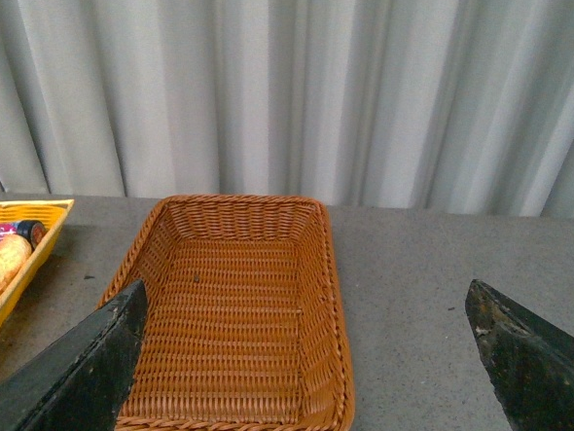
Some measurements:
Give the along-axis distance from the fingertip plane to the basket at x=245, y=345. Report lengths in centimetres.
About 20.1 cm.
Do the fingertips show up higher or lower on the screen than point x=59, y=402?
In the image, the fingertips appear higher than point x=59, y=402.
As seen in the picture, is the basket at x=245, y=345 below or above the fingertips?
In the picture, the basket at x=245, y=345 is below the fingertips.
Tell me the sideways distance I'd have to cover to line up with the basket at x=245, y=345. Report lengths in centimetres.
About 3.1 cm to the left, I think.
